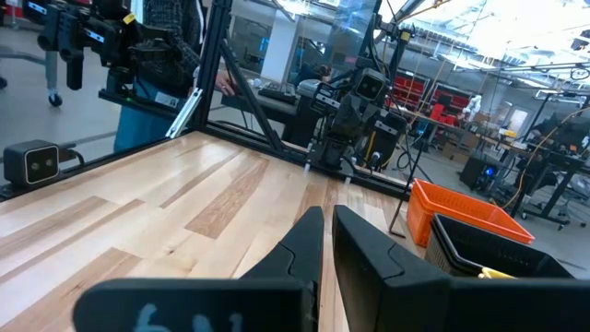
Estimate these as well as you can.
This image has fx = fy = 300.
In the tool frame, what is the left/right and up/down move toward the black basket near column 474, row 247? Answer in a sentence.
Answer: You point straight at the black basket near column 474, row 247 after moving 22.5 cm to the right and 18.5 cm down.
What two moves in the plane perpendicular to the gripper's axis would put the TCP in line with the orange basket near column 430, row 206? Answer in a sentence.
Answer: To center the orange basket near column 430, row 206 on the tool axis, the gripper moves 17.8 cm to the right and 14.6 cm down.
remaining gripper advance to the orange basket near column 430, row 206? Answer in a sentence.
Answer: Measured along the approach axis, the fingertips are short of the orange basket near column 430, row 206 by 28.5 cm.
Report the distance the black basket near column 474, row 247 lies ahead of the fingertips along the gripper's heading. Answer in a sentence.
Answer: The remaining forward travel before the fingers are even with the black basket near column 474, row 247 is 23.9 cm.
